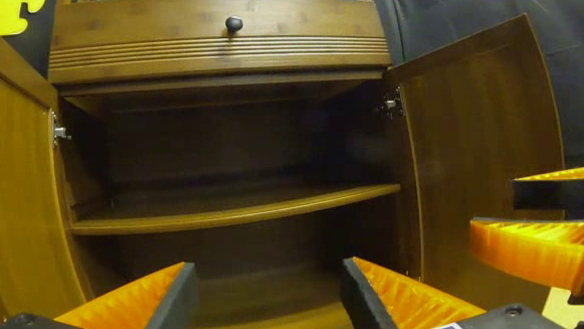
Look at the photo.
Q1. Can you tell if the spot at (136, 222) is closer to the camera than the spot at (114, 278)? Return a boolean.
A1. true

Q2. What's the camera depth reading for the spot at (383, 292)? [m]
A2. 0.120

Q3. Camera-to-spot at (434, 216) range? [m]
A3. 0.469

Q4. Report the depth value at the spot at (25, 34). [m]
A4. 0.634

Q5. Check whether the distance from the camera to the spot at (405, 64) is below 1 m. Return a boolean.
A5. true

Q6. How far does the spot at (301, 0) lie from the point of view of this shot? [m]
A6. 0.480

